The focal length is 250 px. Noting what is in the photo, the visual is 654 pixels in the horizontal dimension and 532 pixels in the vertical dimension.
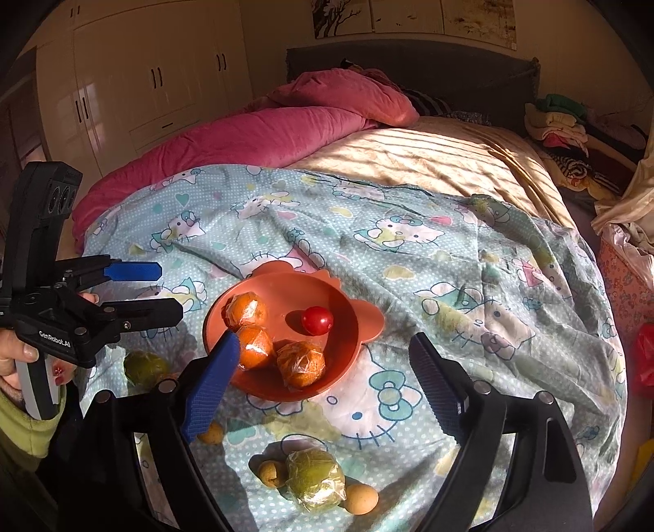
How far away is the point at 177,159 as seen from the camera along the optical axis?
1.596 ft

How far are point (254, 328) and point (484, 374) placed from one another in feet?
0.641

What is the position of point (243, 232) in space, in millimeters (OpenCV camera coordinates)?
(-119, -56, 354)

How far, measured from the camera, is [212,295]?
281 mm

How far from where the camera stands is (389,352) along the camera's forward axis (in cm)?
19.7

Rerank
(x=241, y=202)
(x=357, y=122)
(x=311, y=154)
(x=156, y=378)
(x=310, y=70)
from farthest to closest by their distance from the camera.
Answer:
(x=310, y=70) → (x=357, y=122) → (x=311, y=154) → (x=241, y=202) → (x=156, y=378)

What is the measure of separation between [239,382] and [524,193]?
66.8 centimetres

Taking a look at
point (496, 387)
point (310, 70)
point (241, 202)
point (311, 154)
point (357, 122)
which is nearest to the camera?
point (496, 387)

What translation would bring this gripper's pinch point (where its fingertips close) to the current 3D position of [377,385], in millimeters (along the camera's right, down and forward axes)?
(41, 55, 52)

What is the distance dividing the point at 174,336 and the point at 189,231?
7.60 inches

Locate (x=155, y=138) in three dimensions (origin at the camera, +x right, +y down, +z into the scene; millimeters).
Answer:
(-1581, -1220, 1701)

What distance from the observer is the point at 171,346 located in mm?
229

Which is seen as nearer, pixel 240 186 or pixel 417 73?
pixel 240 186

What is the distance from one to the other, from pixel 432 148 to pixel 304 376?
75.6 cm

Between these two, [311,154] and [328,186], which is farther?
[311,154]

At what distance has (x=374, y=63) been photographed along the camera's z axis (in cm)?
137.6

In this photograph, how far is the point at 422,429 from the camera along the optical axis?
150 millimetres

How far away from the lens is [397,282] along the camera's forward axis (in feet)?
0.875

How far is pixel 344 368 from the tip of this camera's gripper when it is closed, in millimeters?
68

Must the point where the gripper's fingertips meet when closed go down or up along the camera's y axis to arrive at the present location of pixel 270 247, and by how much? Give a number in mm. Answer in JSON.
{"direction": "up", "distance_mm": 66}

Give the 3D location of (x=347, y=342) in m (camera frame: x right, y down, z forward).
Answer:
(0.019, 0.063, 0.211)

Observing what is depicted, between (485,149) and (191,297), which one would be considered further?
(485,149)

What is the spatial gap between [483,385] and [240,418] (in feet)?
0.599

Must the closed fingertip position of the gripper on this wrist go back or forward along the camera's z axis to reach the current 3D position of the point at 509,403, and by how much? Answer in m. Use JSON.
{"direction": "back", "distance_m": 0.071}

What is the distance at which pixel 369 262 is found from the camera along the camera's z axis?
30.3cm

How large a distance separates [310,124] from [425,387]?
733 millimetres

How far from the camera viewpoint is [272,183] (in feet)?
1.591
